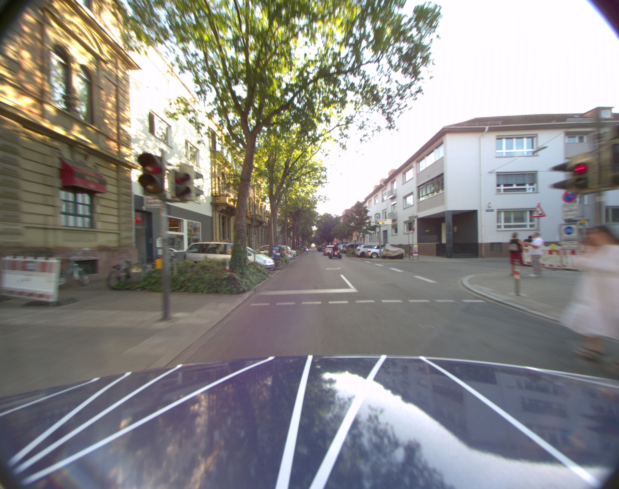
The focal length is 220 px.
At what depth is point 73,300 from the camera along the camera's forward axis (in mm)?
6083

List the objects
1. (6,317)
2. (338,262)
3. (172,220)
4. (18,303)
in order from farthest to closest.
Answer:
(338,262), (172,220), (18,303), (6,317)

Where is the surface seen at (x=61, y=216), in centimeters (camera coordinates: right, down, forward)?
(-856, -103, 747)

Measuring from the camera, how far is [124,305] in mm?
5637

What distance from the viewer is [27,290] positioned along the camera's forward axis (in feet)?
17.3

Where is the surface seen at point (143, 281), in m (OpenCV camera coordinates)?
(-5.26, 1.08, 6.82)

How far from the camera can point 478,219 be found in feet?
59.7

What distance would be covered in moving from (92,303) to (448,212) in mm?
21731

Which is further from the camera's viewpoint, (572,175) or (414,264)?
(414,264)

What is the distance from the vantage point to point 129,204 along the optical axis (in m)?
9.96

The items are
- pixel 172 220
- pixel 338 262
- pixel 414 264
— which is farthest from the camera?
pixel 338 262

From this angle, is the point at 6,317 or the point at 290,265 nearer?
the point at 6,317

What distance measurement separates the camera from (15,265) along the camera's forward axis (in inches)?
214

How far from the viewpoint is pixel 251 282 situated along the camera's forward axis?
25.9 feet

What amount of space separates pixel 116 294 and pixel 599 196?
11749mm

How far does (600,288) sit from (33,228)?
41.6ft

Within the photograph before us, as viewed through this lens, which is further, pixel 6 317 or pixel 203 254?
pixel 203 254

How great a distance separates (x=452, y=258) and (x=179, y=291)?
64.5ft

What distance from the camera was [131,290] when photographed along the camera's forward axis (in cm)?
666

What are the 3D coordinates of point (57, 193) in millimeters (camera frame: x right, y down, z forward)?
(-8497, -1807, 7283)

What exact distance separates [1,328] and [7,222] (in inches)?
145

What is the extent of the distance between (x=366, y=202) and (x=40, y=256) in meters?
44.2

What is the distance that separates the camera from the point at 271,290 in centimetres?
803
